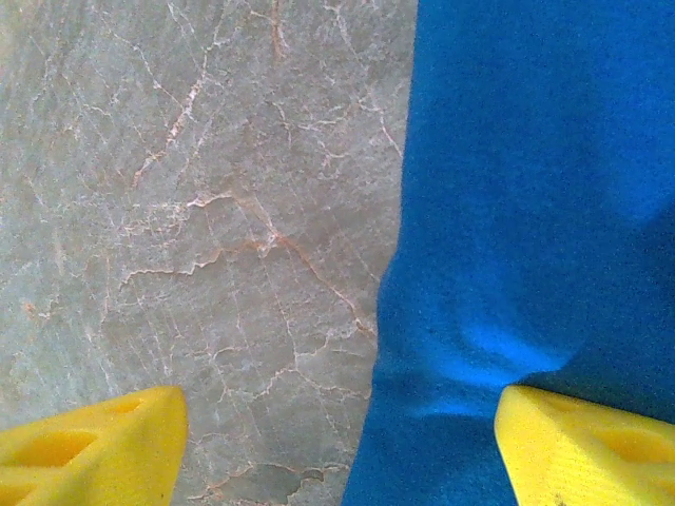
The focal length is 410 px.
How far into the scene is the point at (289, 307), counting from the camera? Answer: 12.6 centimeters.
What distance is there between the point at (281, 382) and the point at (289, 307)? Answer: 2.8 centimeters.
how far away is the point at (464, 220) from the camera in this shot Answer: 8.5 centimeters.
Judging by depth only, is the point at (233, 335) nearer to the viewer than the point at (449, 378)? Yes or no? Answer: No.
